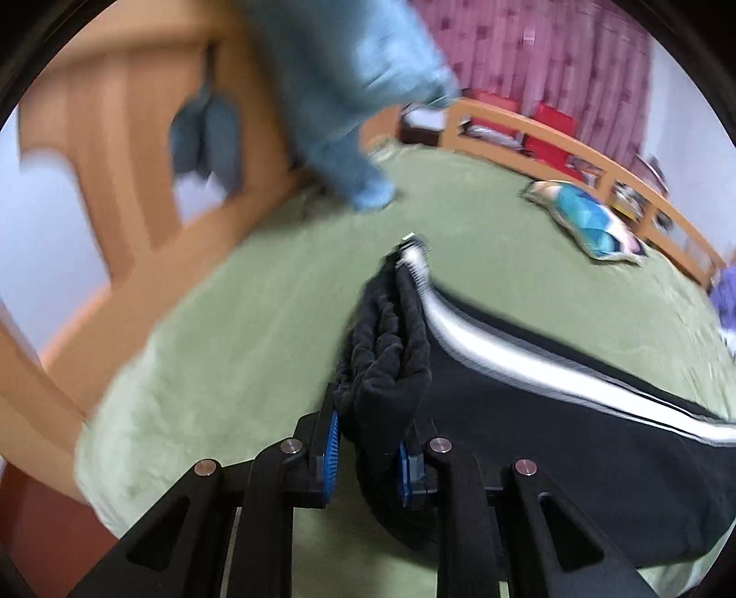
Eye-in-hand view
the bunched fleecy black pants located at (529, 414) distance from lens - 20 centimeters
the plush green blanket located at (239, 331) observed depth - 26 centimeters
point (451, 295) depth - 33 centimeters
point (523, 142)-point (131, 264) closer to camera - point (131, 264)
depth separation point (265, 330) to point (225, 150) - 7 centimeters
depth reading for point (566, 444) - 18 centimeters
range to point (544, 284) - 39 centimeters
